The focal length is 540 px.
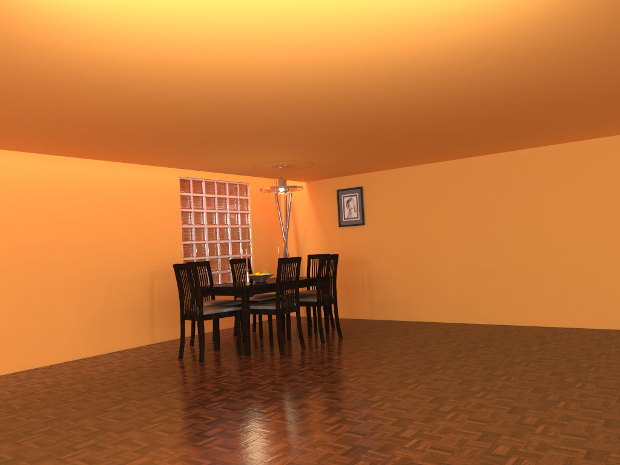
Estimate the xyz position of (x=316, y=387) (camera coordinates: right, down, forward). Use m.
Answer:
(0.04, 0.96, 3.33)

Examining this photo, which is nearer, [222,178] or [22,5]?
[22,5]

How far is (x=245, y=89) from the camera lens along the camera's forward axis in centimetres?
281

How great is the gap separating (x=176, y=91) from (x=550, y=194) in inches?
148

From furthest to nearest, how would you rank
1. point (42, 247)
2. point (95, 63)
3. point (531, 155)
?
point (531, 155), point (42, 247), point (95, 63)

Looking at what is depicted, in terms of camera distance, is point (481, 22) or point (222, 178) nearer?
point (481, 22)

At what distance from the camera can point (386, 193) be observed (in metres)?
6.14

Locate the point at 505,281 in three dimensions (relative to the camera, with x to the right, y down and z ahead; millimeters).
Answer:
(1946, 490, 5334)

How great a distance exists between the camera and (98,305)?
4933mm

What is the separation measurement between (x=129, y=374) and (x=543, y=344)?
322 cm

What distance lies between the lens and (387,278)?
20.1ft

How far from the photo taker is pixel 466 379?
3.32m

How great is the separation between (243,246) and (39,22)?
4705 millimetres

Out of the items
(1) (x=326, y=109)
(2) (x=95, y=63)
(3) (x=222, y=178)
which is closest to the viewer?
(2) (x=95, y=63)

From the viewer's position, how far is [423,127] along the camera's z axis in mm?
3975

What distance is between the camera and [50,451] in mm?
2456

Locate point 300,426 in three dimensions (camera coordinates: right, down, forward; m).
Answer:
(-0.05, 0.95, 2.62)

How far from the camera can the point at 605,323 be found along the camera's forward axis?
4.81 meters

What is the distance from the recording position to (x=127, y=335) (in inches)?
203

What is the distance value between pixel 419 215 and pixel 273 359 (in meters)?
2.52

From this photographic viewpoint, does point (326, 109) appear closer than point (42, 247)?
Yes

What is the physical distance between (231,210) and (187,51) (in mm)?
4185

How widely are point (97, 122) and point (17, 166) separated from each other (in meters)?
1.58
